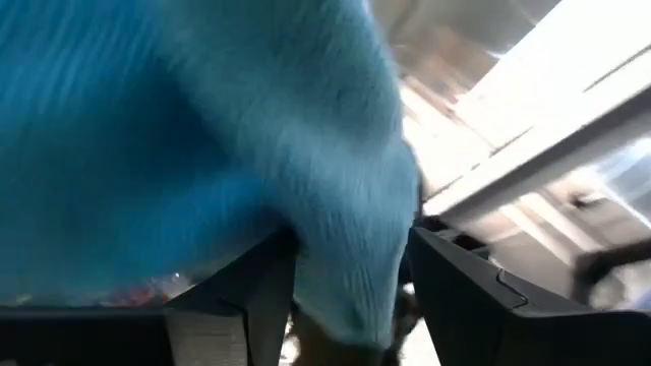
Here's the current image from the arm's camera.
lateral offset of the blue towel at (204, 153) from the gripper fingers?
44 millimetres left.

